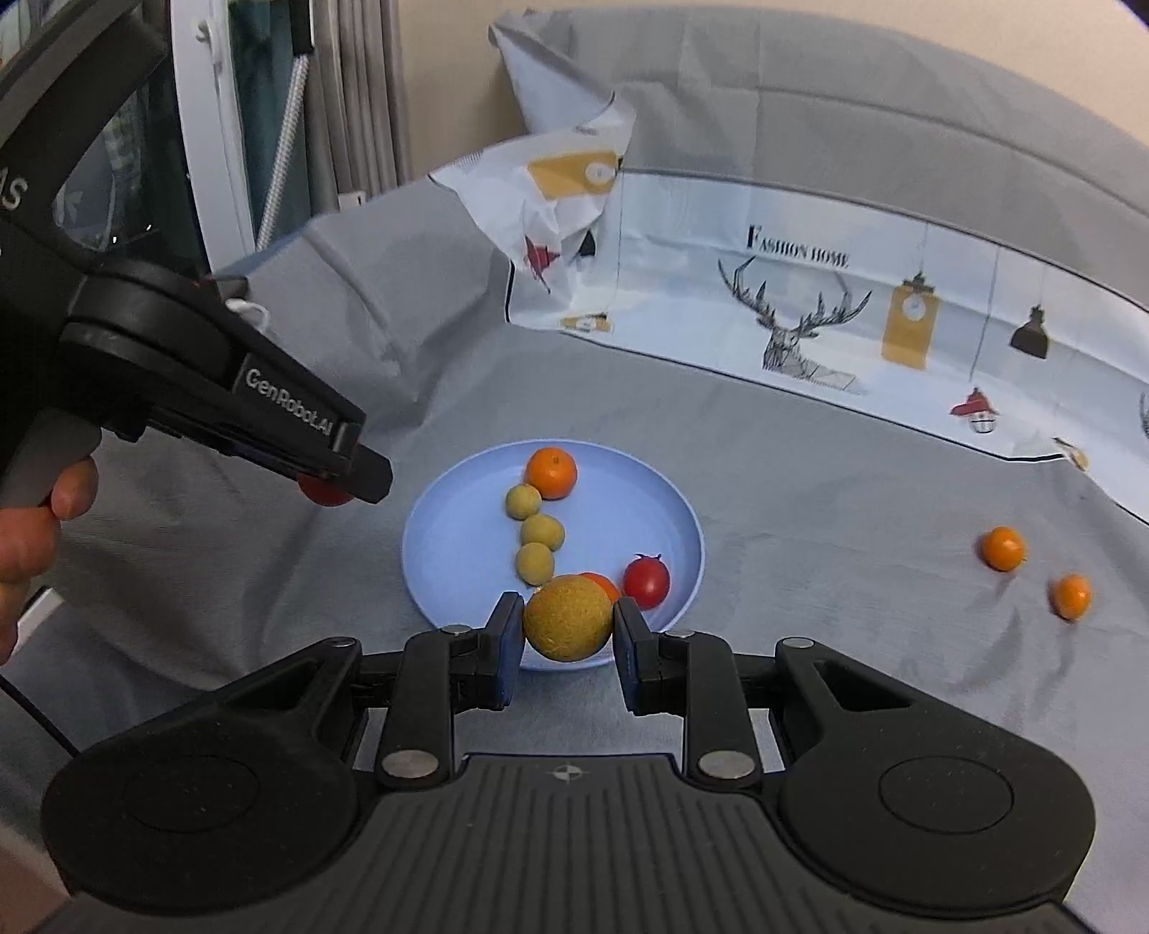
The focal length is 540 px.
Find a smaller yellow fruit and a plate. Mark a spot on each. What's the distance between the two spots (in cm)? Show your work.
Smaller yellow fruit: pixel (540, 526), depth ~ 35.1 cm
Plate: pixel (624, 510), depth ~ 38.4 cm
Difference in the image plane ~ 5.9 cm
Depth difference = 38.4 - 35.1 = 3.3 cm
Total distance = sqrt(difference in the image plane**2 + depth difference**2) = sqrt(5.9**2 + 3.3**2) = 6.8 cm
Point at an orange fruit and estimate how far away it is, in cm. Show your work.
Pixel: (552, 471)
Opposite edges: (532, 454), (571, 490)
Size in pixels = sqrt((571 - 532)**2 + (490 - 454)**2) = 53 px
Physical size ~ 3.9 cm
Depth = focal length * physical size / size in pixels = 540 * 3.9 / 53 = 39.7 cm
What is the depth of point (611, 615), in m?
0.13
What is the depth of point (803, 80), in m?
0.45
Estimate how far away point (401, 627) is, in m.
0.31
